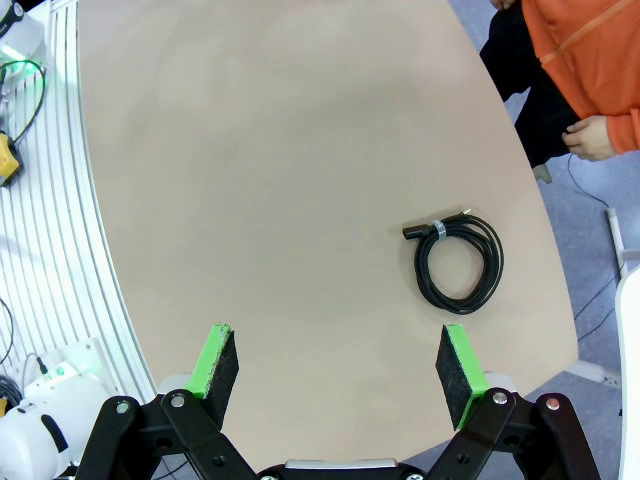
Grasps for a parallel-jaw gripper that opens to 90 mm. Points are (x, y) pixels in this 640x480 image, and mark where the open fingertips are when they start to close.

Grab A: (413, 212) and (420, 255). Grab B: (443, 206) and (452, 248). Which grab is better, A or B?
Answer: B

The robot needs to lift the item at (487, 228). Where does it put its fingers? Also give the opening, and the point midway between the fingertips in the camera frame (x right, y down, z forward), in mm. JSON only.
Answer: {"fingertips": [[456, 205], [458, 247]], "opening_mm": 55, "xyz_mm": [179, -28, 458]}

